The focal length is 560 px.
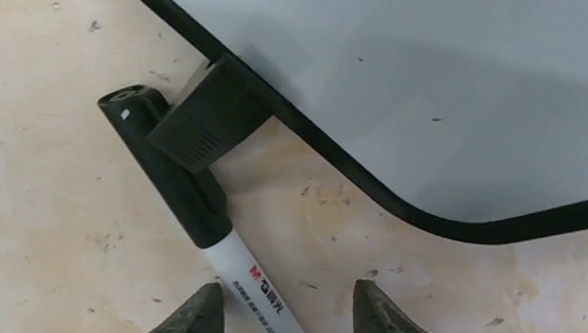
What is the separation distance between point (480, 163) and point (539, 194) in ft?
0.036

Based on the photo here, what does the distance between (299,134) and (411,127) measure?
0.025 meters

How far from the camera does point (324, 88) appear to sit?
100mm

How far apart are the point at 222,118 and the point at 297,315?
0.070 meters

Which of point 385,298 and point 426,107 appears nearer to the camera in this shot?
point 426,107

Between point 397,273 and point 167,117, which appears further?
point 397,273

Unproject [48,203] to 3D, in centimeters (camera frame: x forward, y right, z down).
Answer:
(14.0, -6.2, 1.0)

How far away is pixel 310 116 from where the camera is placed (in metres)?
0.109

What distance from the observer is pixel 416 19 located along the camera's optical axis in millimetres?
79

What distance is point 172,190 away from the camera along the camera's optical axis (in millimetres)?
131

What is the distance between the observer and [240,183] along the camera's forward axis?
0.141 m

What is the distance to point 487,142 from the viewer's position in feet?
0.296

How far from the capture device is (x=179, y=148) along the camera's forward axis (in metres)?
0.114

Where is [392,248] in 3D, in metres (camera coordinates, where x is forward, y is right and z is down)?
(0.149, 0.027, 0.022)

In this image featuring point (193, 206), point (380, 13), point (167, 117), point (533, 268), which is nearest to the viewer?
point (380, 13)

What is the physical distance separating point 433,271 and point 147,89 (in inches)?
3.50

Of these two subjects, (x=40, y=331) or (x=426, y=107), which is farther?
(x=40, y=331)

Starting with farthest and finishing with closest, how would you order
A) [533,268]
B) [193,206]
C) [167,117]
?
[533,268] > [193,206] > [167,117]

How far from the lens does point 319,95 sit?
103mm

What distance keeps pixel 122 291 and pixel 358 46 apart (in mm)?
96

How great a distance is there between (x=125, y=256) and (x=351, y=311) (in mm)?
63

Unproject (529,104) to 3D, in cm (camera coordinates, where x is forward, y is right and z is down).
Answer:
(8.0, 3.4, -0.9)

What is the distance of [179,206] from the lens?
13.2 cm
